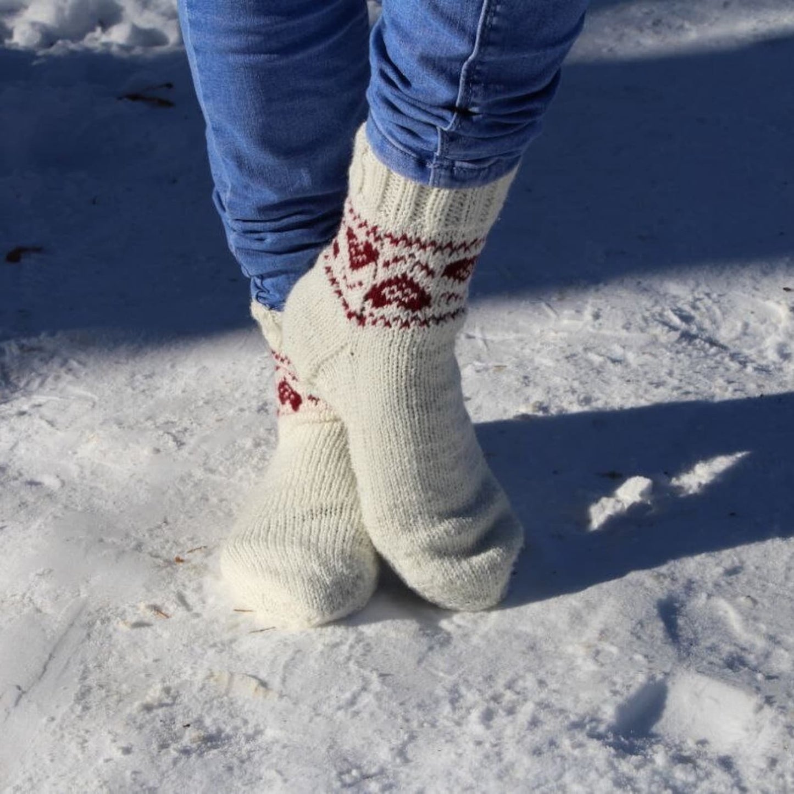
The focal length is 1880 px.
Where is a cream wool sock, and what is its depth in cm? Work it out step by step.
Position in the image: (407, 378)
Opposite edges: (360, 132), (447, 604)
Size in the image = sqrt((447 - 360)^2 + (604 - 132)^2) = 480 px
Real size ≈ 31.5 cm
Depth = focal length * real size / size in the image = 1880 * 31.5 / 480 = 123.4 cm
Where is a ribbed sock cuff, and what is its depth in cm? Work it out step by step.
Position in the image: (421, 198)
Opposite edges: (349, 181), (495, 217)
Size in the image = sqrt((495 - 349)^2 + (217 - 181)^2) = 150 px
Real size ≈ 9.2 cm
Depth = focal length * real size / size in the image = 1880 * 9.2 / 150 = 115.3 cm
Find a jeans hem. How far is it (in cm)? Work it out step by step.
Position in the image: (435, 167)
Opposite edges: (373, 151), (500, 178)
Size in the image = sqrt((500 - 373)^2 + (178 - 151)^2) = 130 px
Real size ≈ 7.8 cm
Depth = focal length * real size / size in the image = 1880 * 7.8 / 130 = 112.8 cm
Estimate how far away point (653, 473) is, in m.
1.415
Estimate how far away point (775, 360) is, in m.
1.583
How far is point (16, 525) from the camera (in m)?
1.371
